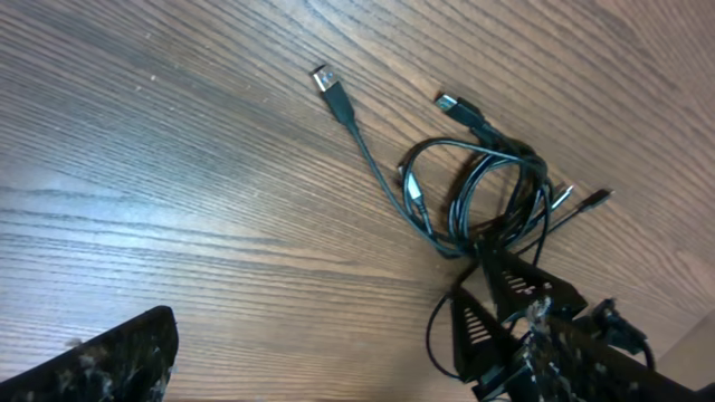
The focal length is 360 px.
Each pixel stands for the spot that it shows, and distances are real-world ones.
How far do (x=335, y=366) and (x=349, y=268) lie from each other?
135mm

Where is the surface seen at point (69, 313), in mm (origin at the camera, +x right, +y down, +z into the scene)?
(-214, 83, 267)

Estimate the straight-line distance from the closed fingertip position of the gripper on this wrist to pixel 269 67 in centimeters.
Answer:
18.6

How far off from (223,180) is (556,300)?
0.825 ft

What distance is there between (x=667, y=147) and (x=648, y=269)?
20.2 cm

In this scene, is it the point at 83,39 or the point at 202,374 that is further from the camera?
the point at 202,374

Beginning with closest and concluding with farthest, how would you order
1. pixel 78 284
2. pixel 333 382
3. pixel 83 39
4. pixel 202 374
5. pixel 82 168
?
pixel 83 39
pixel 82 168
pixel 78 284
pixel 202 374
pixel 333 382

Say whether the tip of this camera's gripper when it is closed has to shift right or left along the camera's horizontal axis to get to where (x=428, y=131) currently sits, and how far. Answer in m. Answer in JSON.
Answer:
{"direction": "right", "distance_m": 0.056}

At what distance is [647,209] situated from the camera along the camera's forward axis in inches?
16.89

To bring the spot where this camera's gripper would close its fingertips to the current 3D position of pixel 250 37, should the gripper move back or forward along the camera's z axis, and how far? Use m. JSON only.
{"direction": "forward", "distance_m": 0.121}

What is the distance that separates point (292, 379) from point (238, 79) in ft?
0.995

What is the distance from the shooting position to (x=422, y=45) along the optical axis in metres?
0.251

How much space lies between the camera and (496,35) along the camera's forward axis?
0.263 metres

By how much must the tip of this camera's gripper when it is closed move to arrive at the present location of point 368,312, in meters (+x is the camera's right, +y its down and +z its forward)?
(0.010, 0.077, 0.269)

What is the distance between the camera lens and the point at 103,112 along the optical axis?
0.695 feet

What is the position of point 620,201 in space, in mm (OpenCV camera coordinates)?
(295, 0, 405)

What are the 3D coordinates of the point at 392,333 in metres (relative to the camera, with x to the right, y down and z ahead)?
(0.037, 0.143, 0.392)

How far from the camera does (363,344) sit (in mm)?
386

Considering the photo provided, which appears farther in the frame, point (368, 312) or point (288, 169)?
point (368, 312)

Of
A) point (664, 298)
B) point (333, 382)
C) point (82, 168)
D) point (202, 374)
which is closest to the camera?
point (82, 168)

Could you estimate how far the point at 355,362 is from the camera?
1.303 feet

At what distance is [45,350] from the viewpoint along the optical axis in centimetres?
27.5

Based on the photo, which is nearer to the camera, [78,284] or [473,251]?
[78,284]

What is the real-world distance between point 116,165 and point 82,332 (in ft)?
0.479

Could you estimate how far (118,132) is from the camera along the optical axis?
0.220 meters

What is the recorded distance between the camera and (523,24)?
266 mm

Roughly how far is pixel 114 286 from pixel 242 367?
14.5cm
